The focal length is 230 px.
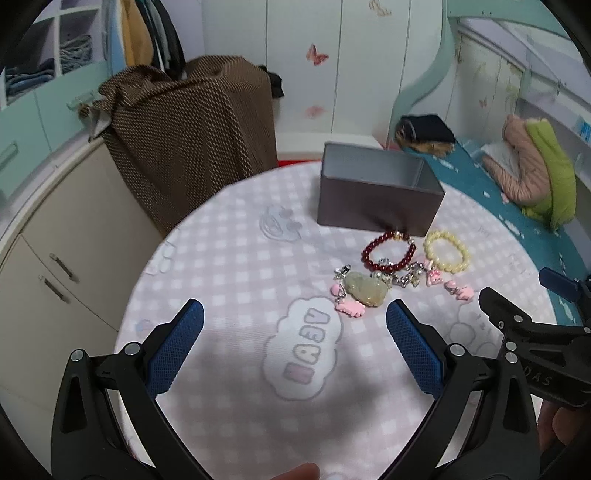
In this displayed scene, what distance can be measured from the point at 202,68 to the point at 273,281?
1087 mm

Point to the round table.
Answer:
[221,258]

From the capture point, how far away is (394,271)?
0.721 ft

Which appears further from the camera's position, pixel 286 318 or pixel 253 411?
pixel 286 318

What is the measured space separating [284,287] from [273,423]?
12.5cm

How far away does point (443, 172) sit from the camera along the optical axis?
917 millimetres

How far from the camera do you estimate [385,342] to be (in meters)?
0.170

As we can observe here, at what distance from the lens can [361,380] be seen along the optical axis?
14.8 cm

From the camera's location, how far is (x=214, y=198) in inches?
12.11

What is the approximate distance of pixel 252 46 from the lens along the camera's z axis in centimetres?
88.2

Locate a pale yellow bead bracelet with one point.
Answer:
(447, 250)

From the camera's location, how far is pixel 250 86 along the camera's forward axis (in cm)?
62.3

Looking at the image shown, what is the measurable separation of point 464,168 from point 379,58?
78.6 cm

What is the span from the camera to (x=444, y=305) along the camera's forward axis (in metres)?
0.189

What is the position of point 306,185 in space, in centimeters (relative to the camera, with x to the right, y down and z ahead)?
(1.5, -7.6, 32.6)

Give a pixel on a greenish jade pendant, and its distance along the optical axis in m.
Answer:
(363, 288), 0.198 m

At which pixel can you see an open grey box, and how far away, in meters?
(381, 191), 0.220 meters

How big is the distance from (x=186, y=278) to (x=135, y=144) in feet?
2.082

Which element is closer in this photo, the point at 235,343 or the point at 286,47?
the point at 235,343

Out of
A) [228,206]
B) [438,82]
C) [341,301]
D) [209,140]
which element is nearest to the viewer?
[341,301]

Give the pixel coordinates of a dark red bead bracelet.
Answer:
(388,253)

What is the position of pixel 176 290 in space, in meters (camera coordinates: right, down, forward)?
(-0.122, 0.054, 0.205)
